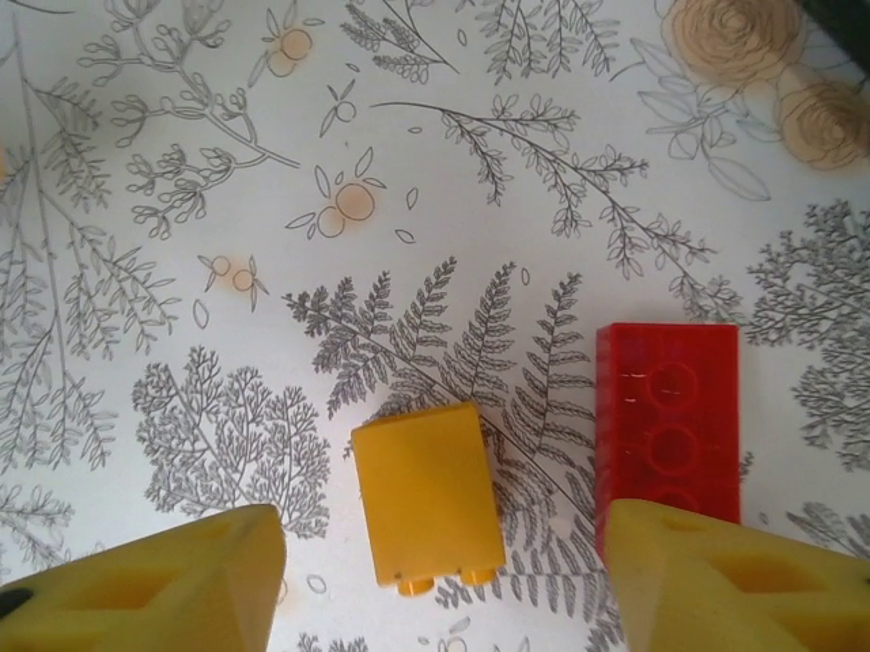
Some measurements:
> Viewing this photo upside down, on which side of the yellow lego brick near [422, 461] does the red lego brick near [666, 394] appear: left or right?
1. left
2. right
1. left
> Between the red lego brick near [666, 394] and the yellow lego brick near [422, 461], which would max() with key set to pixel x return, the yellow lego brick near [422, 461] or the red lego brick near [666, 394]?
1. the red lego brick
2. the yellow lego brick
1. the red lego brick
